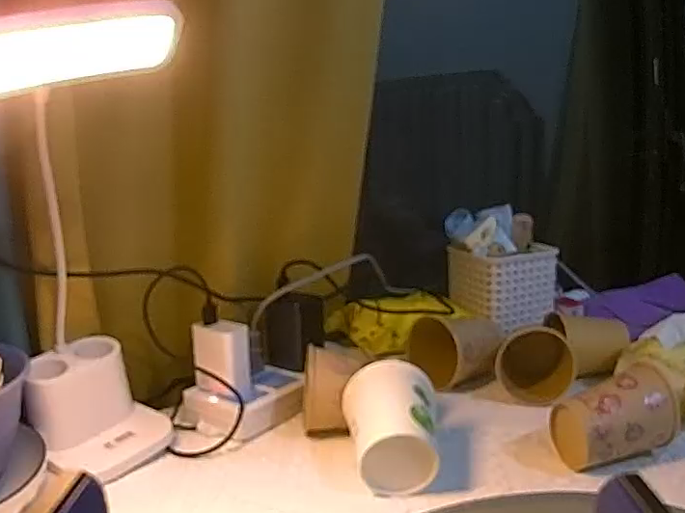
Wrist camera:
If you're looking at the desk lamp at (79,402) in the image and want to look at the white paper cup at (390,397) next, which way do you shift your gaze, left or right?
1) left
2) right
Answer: 2)
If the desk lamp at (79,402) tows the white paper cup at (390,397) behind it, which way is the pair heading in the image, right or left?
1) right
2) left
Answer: 2)
